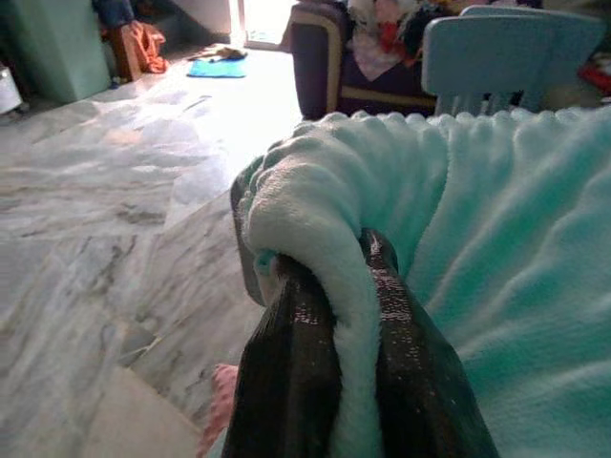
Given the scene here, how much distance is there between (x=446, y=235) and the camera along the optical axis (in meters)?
0.115

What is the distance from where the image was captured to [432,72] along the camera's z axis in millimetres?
988

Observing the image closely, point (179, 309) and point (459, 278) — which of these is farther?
point (179, 309)

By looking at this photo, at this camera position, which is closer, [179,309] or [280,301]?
[280,301]

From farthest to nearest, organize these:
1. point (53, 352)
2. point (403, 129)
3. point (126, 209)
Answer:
point (126, 209) → point (53, 352) → point (403, 129)

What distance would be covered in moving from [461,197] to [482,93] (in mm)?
1105

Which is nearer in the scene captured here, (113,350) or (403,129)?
(403,129)

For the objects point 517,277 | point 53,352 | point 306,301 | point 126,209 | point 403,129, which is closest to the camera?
point 306,301

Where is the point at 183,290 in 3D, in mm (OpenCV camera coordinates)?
(-356, 167, 1113)

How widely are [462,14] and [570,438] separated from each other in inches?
47.95

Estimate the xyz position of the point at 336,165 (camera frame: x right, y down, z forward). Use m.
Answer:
(0.007, -0.017, 0.103)

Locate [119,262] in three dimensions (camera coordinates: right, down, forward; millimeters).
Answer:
(-575, 94, 1185)

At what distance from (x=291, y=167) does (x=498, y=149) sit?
80 mm

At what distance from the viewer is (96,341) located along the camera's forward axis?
984 millimetres

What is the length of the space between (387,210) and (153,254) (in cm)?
121.4

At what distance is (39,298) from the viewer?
1.078 m

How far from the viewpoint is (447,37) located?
94.1 centimetres

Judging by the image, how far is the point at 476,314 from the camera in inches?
3.78

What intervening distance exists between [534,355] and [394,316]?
0.039m

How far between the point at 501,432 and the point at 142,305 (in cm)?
112.3

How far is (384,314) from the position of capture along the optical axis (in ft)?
0.207

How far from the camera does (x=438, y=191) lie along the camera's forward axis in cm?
12.5

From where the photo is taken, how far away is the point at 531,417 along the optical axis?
0.073m
